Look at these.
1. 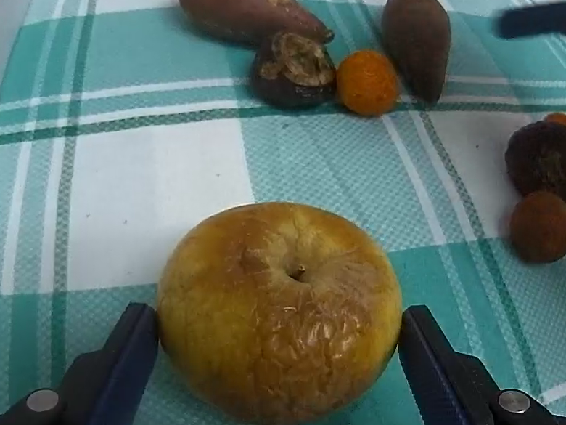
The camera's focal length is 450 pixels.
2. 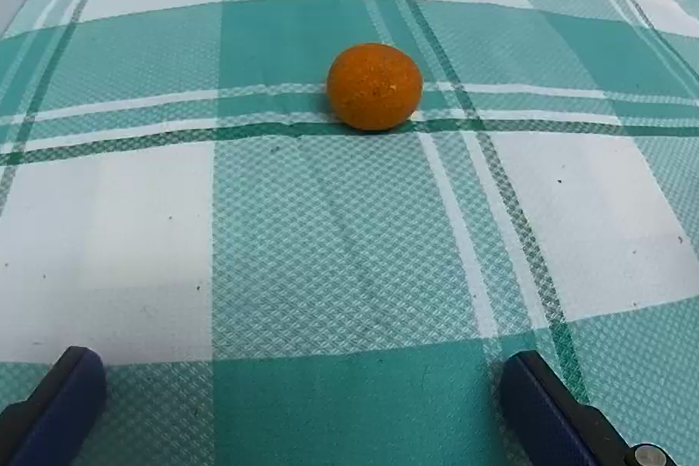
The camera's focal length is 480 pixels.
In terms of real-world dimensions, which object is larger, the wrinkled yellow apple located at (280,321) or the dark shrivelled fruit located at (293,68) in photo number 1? wrinkled yellow apple
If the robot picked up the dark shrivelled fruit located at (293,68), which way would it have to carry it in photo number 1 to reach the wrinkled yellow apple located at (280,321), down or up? down
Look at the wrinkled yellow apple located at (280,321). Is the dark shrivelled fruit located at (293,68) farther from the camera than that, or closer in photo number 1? farther
